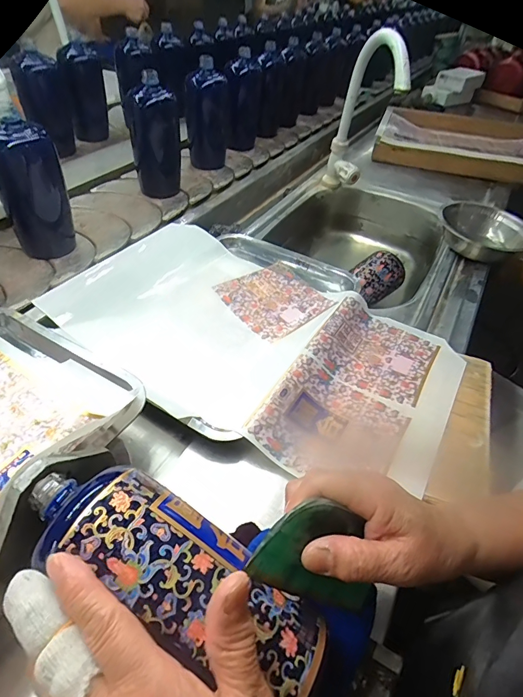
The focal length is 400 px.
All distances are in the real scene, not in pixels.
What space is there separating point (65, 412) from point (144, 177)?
532 mm

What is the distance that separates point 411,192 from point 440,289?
41.9 cm

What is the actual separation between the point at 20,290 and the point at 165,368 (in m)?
0.232

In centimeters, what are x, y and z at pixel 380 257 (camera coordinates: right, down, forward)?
(22.1, -17.0, 74.5)

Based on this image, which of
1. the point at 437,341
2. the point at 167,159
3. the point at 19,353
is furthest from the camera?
the point at 167,159

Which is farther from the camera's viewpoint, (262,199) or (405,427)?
(262,199)

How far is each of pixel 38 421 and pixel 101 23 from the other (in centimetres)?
204.8

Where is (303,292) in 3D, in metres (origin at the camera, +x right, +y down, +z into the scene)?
(0.063, -0.085, 0.605)

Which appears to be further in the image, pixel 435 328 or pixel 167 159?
pixel 167 159

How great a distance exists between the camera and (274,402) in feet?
1.409

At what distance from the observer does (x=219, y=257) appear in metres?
0.644

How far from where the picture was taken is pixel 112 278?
0.564 meters

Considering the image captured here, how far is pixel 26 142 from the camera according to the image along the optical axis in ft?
1.658

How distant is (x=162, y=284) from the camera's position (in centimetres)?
57.5

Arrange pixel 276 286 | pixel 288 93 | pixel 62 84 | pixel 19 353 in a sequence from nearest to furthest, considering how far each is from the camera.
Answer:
pixel 19 353 → pixel 276 286 → pixel 62 84 → pixel 288 93

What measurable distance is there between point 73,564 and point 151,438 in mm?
268

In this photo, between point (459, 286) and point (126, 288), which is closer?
point (126, 288)

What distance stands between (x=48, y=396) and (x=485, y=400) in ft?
1.552

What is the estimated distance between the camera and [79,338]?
1.625 ft

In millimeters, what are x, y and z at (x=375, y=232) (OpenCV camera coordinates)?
(280, -285, 978)

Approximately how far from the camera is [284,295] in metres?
0.598

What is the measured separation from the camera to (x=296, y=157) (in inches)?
37.59

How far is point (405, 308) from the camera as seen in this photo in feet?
1.977
